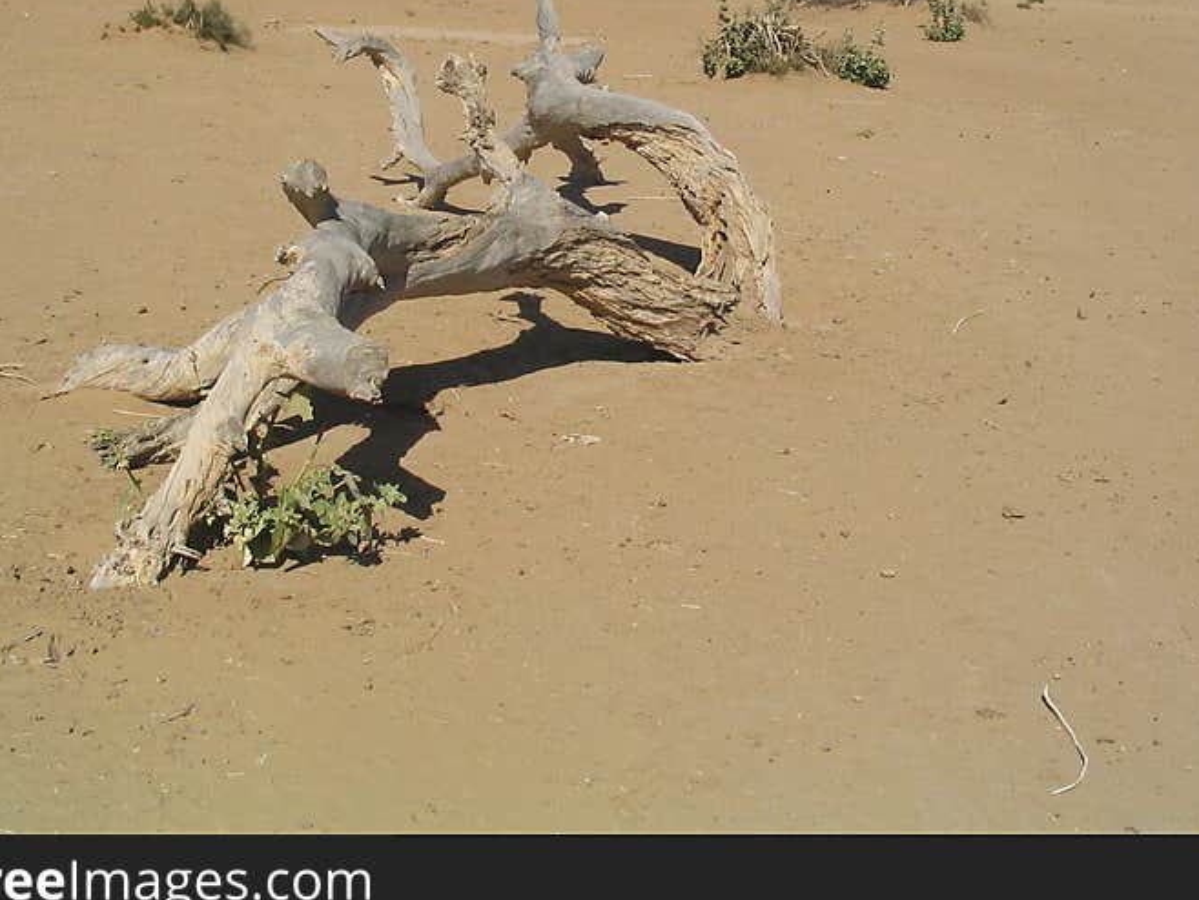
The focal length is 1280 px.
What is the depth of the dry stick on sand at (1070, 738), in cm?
342.4
